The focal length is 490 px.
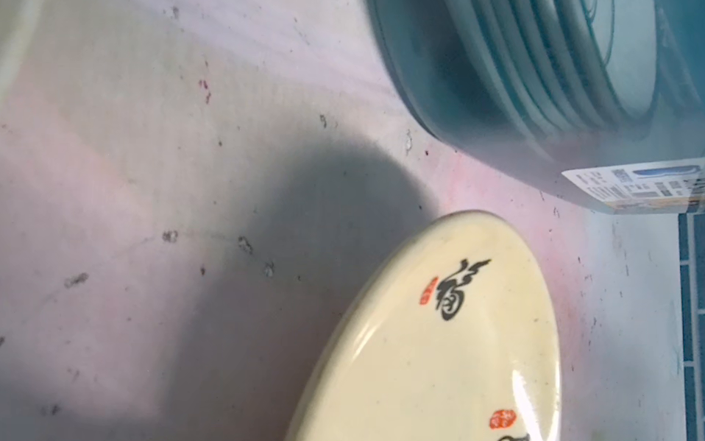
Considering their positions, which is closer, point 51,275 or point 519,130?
point 51,275

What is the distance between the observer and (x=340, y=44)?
0.515ft

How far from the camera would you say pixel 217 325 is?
0.102 m

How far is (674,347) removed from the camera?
23.91 inches

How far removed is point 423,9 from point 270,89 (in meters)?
0.056

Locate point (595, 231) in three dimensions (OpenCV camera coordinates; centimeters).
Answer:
(15.8, 1.2, 37.7)

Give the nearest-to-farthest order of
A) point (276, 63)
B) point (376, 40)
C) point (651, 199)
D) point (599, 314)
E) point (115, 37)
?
point (115, 37) < point (276, 63) < point (376, 40) < point (651, 199) < point (599, 314)

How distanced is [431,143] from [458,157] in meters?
0.022

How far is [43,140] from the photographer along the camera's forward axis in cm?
7.9

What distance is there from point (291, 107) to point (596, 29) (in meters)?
0.074

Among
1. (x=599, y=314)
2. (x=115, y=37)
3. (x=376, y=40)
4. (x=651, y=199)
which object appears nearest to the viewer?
(x=115, y=37)

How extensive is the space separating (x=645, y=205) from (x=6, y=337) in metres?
0.248

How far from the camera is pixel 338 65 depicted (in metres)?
0.155

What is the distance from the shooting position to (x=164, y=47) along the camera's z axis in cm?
10.4

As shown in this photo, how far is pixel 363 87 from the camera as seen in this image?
0.164 meters

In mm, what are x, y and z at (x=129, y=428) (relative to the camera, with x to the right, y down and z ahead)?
(-41, 36, 82)

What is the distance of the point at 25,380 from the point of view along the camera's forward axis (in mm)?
69

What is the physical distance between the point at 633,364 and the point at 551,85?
0.362 metres

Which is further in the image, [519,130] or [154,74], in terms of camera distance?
[519,130]

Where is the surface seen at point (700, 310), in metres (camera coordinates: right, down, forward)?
(0.433, 0.117, 0.727)

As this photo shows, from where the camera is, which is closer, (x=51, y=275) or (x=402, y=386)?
(x=51, y=275)

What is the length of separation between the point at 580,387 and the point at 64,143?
1.038 ft

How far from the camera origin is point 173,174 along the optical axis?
10.0 centimetres
